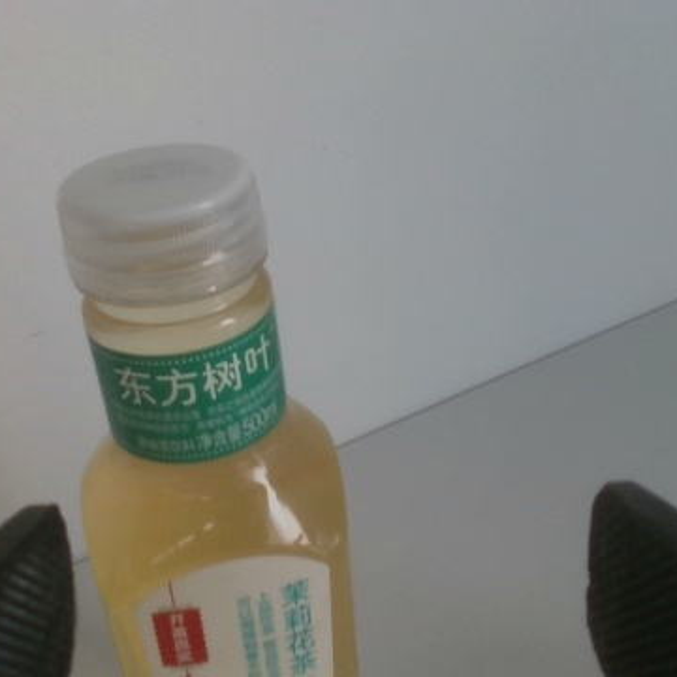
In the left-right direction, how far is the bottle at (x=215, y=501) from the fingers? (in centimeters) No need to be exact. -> 2 to the left
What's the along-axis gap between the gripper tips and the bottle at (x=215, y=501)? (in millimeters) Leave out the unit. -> 54
